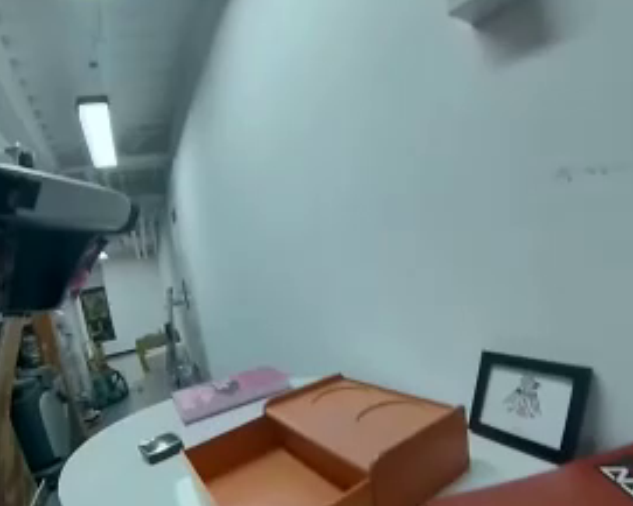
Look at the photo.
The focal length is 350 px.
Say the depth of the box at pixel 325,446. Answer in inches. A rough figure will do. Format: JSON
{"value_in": 13}

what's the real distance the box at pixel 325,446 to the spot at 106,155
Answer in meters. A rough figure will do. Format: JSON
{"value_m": 3.32}

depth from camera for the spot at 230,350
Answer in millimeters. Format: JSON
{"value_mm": 2092}

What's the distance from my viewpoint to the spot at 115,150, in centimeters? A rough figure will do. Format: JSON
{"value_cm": 295}

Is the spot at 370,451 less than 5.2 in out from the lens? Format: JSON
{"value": false}

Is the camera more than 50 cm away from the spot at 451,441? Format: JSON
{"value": false}

